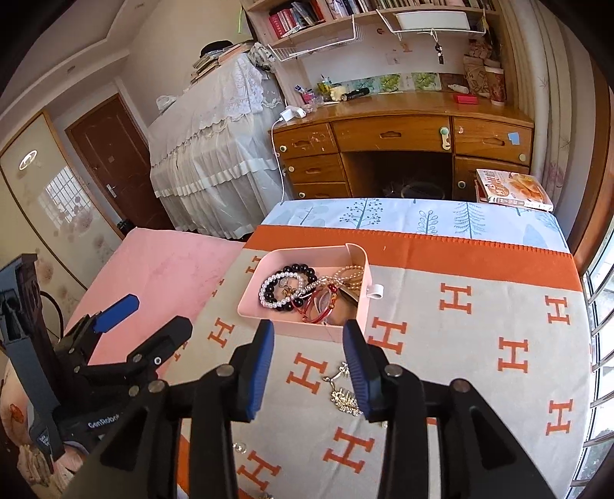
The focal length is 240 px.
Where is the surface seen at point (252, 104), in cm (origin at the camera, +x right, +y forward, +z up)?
(-29.7, 101.6, 85.3)

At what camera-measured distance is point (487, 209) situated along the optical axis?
0.341 metres

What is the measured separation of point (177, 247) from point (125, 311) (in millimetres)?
863

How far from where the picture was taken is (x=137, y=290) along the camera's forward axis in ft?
2.780

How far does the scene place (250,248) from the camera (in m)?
0.496

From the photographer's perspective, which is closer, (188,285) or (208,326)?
(208,326)

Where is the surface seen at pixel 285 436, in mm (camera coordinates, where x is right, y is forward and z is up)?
(-27, 225, -206)

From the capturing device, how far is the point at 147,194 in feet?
8.418

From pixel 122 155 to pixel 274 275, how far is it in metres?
3.274

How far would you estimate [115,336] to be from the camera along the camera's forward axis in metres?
0.698

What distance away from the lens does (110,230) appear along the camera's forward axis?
1.827 metres

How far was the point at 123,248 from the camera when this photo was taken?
4.373 ft

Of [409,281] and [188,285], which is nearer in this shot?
[409,281]

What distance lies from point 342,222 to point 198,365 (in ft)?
1.229

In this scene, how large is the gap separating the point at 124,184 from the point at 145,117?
3.005ft

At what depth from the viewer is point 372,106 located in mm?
804

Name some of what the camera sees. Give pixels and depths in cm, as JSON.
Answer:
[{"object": "pink tray", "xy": [250, 303], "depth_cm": 35.2}, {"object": "silver leaf brooch", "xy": [344, 399], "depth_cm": 23.6}]

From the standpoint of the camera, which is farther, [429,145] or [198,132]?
[198,132]
